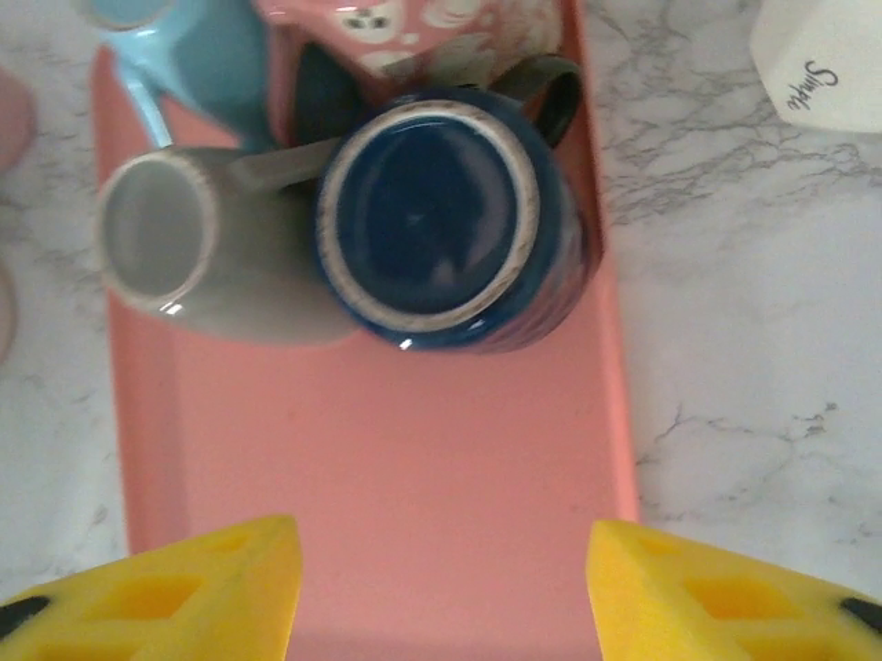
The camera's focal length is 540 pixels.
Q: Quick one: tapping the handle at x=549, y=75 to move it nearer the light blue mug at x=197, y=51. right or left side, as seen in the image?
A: right
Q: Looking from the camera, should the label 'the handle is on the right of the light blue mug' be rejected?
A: no
